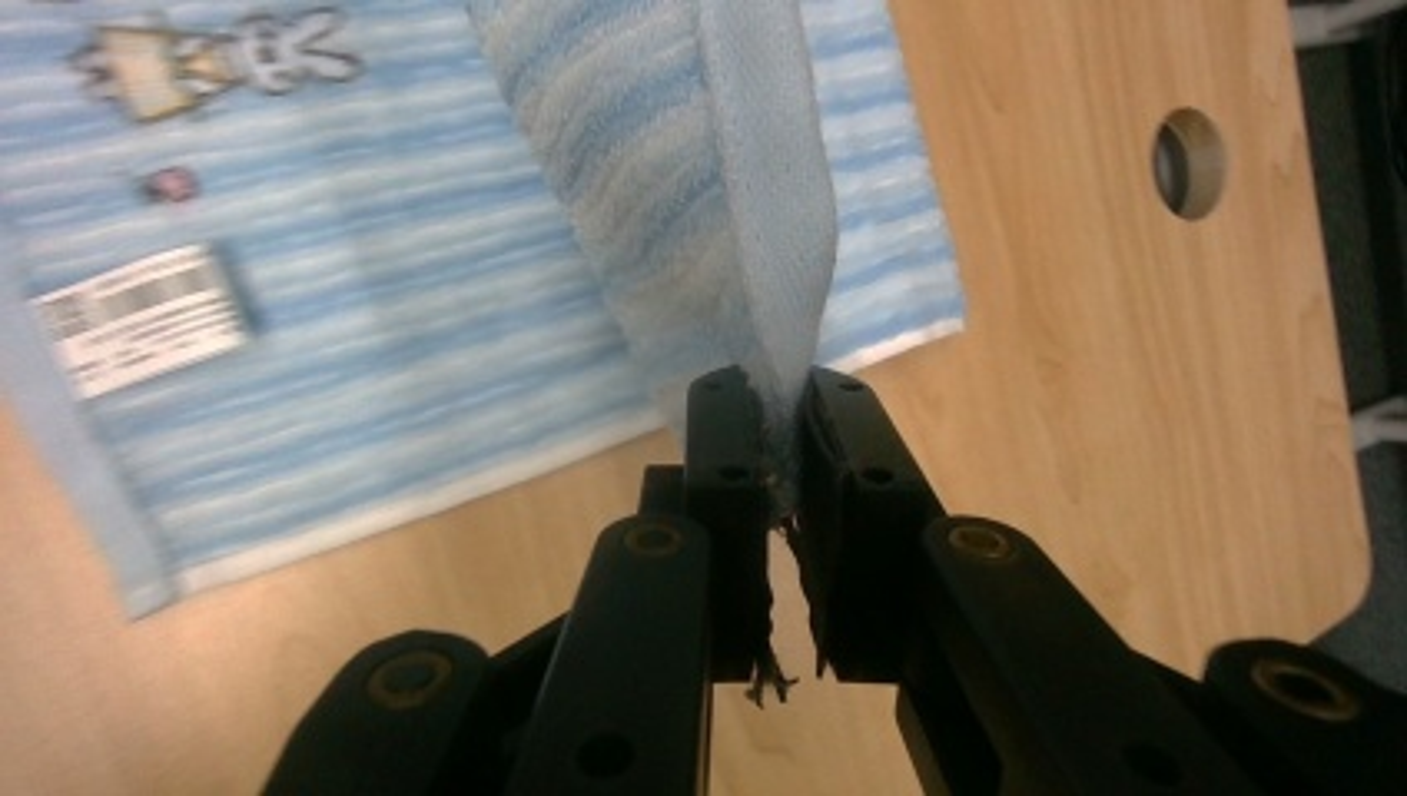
(1) Would a 2 inches slot accommodate the label widthwise?
Solution: Yes.
(2) So how far away from us is the label in this picture (inches)? Round it. Leave out the unit.
Solution: 7
